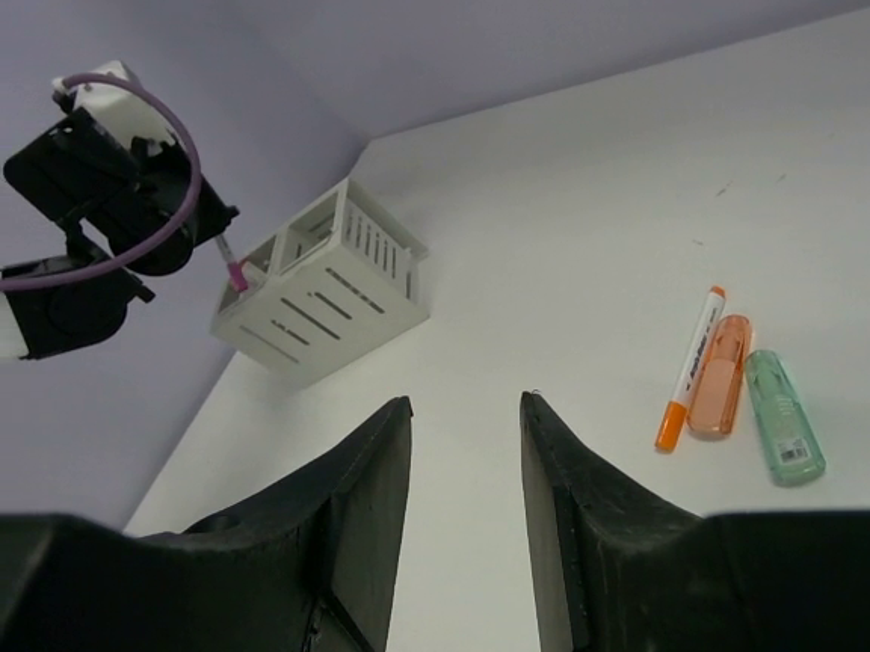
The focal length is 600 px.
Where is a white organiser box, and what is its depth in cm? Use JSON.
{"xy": [325, 281], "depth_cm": 57.3}
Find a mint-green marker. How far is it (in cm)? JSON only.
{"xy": [786, 436], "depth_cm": 32.5}
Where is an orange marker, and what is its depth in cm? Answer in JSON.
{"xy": [722, 397], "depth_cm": 36.2}
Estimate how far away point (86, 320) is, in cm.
40.7
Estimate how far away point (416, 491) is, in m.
0.488
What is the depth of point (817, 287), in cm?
37.9
